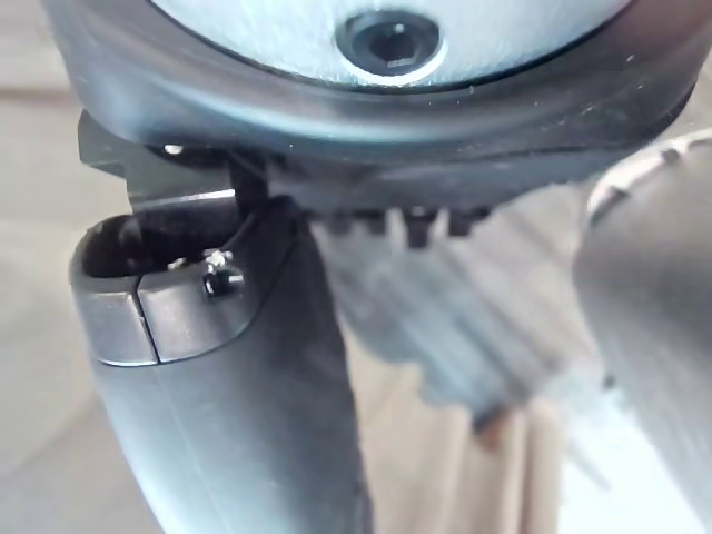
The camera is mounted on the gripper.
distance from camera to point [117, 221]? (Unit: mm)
60 mm

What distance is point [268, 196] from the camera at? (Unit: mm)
63 mm

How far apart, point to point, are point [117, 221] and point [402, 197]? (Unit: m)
0.055 m

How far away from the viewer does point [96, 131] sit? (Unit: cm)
6.3 cm

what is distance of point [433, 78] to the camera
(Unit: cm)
5.0 cm

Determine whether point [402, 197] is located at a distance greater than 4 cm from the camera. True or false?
true

